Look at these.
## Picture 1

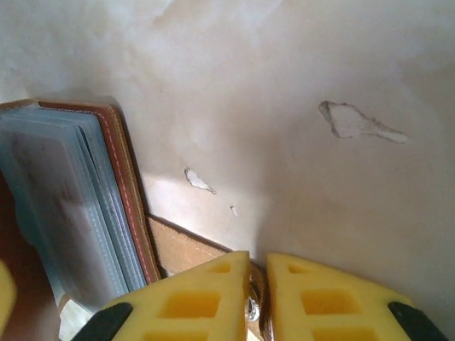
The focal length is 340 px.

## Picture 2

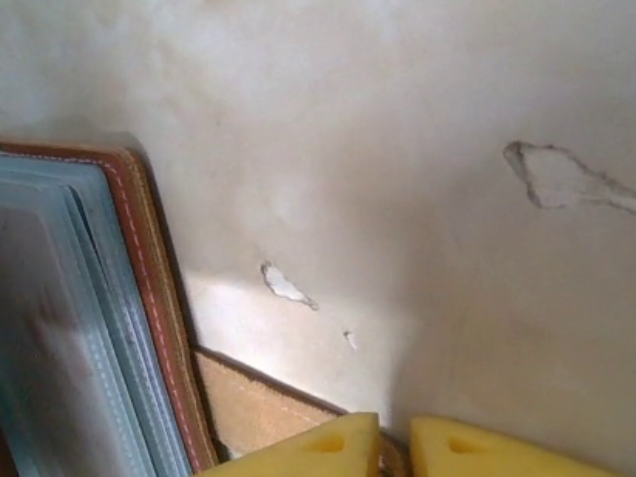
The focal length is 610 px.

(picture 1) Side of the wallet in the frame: left.
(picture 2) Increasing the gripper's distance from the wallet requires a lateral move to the right.
